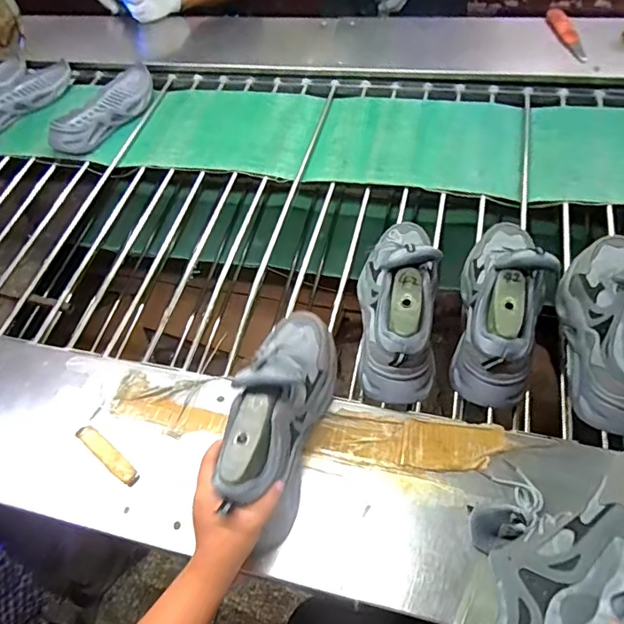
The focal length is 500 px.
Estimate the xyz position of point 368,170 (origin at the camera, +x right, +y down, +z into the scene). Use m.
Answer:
(0.116, -0.295, 1.071)

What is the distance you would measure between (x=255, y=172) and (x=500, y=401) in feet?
2.124

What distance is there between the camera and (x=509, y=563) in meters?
0.521

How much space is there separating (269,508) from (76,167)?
0.970 m

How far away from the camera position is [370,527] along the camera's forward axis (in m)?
0.605

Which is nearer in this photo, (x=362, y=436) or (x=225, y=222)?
(x=362, y=436)

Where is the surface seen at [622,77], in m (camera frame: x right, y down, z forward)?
(0.684, -0.516, 1.168)

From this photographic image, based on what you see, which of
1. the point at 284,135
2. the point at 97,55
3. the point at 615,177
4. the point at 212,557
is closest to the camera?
the point at 212,557

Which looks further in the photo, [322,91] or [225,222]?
[225,222]

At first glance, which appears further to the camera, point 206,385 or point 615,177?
point 615,177

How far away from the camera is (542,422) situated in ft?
3.953

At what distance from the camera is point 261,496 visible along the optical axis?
20.94 inches

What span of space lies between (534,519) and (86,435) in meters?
0.583

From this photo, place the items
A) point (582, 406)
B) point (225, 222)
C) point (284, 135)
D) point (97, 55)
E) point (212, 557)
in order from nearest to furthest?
point (212, 557) → point (582, 406) → point (284, 135) → point (225, 222) → point (97, 55)

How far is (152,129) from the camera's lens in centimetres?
123.2

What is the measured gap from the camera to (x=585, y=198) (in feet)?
3.219

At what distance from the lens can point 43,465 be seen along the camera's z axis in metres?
0.678

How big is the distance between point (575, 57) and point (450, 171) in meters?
0.478

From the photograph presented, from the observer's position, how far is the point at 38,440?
0.701 meters

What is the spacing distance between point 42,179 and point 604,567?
1.296 metres

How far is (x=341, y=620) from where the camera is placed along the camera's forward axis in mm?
585

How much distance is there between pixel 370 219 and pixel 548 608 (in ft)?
3.679

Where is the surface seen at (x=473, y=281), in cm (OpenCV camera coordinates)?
(24.4, -4.5, 77.9)
